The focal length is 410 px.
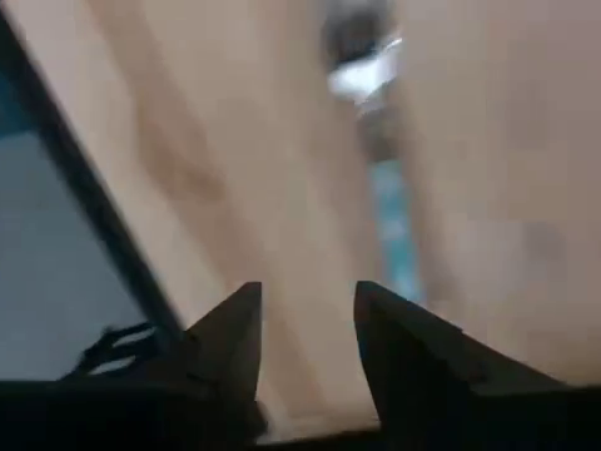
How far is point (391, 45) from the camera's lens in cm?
15.9

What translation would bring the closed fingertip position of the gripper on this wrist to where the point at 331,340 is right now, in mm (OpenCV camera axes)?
(14, 42, 109)

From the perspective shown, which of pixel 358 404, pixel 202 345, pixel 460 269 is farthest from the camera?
pixel 358 404

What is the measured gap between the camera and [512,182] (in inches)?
6.97

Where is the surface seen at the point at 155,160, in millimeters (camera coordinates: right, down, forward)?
(-68, -30, 185)

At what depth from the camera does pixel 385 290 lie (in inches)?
3.97

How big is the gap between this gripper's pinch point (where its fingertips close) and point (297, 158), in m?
0.086

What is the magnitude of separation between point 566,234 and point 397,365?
0.145m

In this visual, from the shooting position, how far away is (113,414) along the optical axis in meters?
0.033

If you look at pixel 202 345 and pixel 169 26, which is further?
pixel 169 26

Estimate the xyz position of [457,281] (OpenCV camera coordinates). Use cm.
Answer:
(7.4, 2.7, 19.9)

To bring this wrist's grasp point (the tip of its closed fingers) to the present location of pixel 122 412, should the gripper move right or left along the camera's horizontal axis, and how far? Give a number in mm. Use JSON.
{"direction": "left", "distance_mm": 17}

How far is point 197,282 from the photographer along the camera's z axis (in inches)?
8.30

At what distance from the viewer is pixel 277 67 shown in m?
0.165

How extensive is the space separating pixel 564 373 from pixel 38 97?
0.951ft

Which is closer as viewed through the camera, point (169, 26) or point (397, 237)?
point (169, 26)

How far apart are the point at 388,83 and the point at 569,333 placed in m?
0.150

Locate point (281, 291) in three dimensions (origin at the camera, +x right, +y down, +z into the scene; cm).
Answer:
(-1.0, 3.4, 20.9)

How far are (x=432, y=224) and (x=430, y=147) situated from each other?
0.036 metres

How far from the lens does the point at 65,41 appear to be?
167 mm

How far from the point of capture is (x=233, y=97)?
0.561 ft

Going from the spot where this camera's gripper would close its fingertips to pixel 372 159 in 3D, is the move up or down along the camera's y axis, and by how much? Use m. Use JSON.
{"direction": "up", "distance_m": 0.048}

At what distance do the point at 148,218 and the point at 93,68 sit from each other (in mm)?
72

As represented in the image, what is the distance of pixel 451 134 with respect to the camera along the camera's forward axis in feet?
0.561

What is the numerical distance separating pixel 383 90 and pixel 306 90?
3.1cm

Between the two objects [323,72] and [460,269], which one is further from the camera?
[460,269]

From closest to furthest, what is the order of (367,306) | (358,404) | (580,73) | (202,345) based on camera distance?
(202,345), (367,306), (580,73), (358,404)
